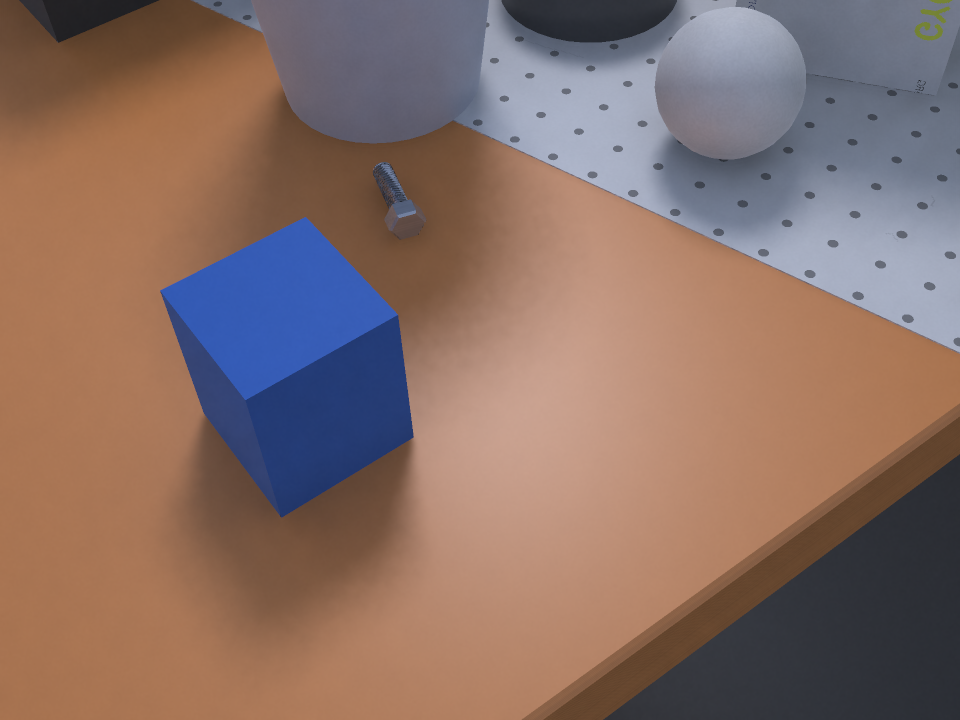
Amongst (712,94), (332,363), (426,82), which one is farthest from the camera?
(426,82)

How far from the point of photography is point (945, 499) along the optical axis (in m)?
1.366

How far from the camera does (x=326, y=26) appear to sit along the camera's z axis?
31.3 centimetres

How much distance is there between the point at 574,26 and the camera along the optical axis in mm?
374

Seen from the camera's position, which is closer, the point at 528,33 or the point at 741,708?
the point at 528,33

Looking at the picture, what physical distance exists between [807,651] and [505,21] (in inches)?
40.24

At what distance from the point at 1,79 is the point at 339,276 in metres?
0.186

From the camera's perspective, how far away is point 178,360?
30.0cm

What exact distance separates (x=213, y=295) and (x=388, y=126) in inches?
4.34

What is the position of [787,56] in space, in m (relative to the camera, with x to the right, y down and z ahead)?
(0.082, -0.081, 0.313)

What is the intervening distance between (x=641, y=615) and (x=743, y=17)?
0.535 ft

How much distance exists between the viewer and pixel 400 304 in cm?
30.9

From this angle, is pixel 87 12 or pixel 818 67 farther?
pixel 87 12

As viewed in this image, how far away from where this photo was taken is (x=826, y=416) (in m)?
0.282

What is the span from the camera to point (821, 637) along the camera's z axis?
49.70 inches

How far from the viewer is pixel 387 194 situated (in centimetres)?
32.7

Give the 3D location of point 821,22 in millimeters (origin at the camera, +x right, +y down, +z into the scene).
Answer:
(101, -100, 348)
